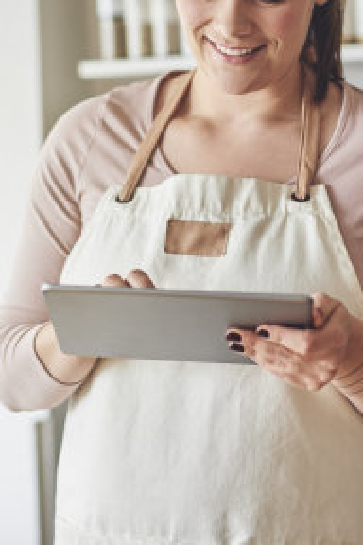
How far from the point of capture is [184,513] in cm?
131

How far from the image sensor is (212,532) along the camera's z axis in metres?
1.31

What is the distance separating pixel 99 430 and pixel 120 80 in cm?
176

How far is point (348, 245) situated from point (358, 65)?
1.57m

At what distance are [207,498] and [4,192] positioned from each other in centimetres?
162

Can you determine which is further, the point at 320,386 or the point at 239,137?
the point at 239,137

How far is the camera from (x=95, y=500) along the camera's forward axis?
4.42ft

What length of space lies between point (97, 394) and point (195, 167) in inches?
11.6

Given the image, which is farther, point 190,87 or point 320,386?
point 190,87

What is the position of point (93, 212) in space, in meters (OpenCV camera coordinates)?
(-0.10, -0.07, 1.44)

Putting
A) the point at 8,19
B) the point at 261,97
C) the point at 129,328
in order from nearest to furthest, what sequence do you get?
the point at 129,328
the point at 261,97
the point at 8,19

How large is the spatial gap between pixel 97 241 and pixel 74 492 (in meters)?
0.29

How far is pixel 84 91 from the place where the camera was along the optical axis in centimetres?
299

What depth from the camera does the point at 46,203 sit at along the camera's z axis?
1471mm

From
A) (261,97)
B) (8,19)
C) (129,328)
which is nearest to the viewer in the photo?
(129,328)

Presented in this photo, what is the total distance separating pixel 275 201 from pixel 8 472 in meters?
1.62

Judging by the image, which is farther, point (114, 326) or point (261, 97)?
point (261, 97)

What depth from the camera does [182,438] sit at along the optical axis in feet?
4.35

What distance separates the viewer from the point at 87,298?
3.84ft

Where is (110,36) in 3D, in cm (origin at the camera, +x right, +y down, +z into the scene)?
(-17, -55, 281)

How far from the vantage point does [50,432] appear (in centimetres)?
279

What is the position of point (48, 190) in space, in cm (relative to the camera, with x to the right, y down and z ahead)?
(-16, -10, 147)

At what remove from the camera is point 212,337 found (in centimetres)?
120
